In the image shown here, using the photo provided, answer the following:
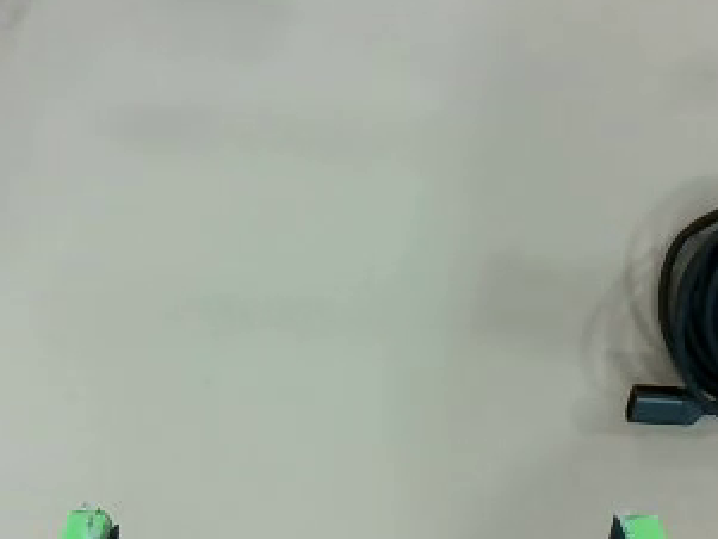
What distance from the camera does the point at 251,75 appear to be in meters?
0.39

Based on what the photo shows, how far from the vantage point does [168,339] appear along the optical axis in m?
0.38

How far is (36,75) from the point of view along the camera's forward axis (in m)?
0.39

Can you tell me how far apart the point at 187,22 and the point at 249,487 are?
0.22 meters

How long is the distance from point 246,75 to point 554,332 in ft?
0.60

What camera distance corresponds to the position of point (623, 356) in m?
0.38

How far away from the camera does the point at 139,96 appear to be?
389 millimetres

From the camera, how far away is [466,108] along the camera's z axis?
1.275ft

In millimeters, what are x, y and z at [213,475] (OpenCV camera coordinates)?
(-66, 93, 379)

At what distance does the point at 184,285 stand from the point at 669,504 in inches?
9.72

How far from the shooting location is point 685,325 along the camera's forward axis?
0.37 meters

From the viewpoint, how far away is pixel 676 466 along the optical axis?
0.38 m

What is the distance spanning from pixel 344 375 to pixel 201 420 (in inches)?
2.67

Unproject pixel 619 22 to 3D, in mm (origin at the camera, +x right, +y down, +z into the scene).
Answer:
(125, -119, 391)

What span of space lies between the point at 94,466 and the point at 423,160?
206 mm

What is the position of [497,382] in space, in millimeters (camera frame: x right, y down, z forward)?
(62, 50, 381)

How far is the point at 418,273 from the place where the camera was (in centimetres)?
38.4

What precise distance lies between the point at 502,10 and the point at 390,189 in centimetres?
10.2
